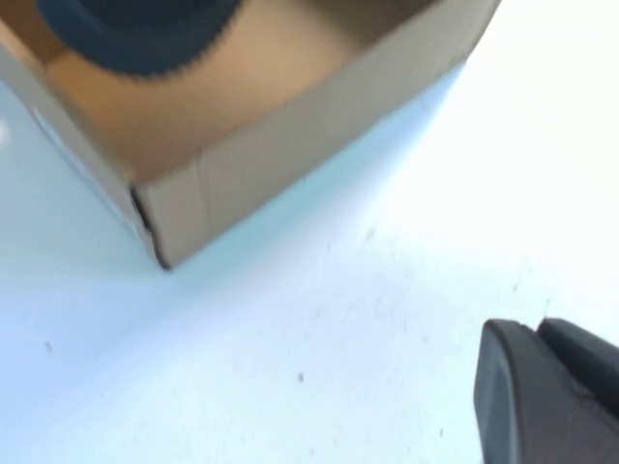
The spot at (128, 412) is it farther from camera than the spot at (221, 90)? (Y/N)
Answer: N
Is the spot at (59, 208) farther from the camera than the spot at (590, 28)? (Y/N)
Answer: N
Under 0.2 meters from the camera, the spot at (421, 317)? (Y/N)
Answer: N
